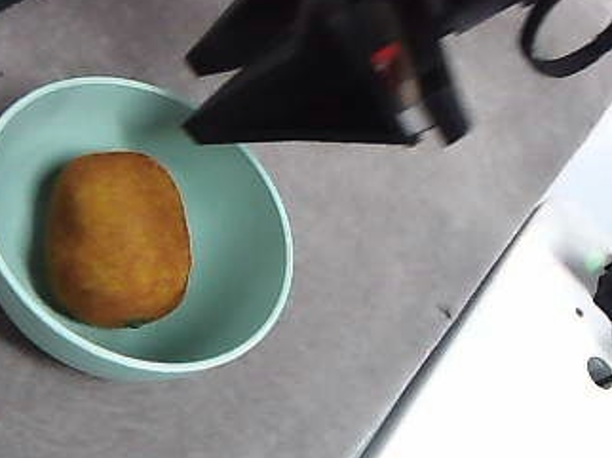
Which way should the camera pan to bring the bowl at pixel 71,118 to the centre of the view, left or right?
left
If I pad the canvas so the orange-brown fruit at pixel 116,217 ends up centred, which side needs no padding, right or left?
right
